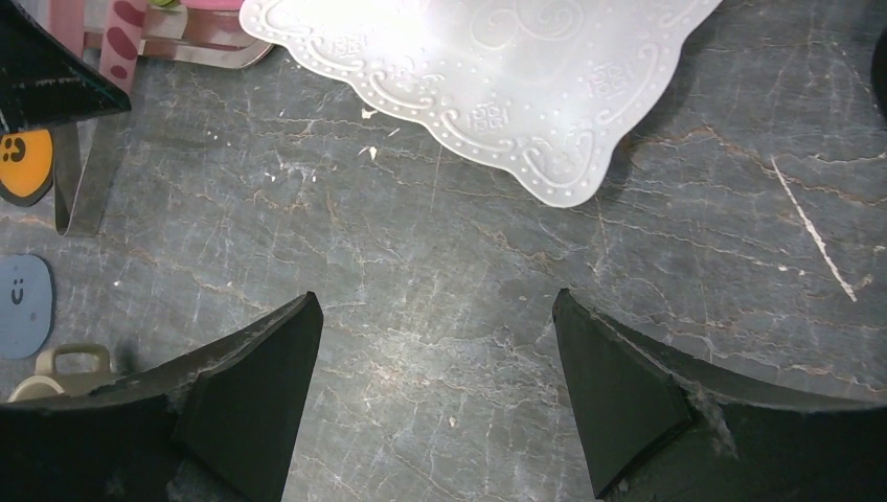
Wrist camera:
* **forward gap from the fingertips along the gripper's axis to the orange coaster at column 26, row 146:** 22.6cm.
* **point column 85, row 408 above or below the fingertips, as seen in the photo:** Below.
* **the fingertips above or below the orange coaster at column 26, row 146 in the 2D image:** Below.
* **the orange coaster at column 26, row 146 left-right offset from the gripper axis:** Left: 34.8cm.
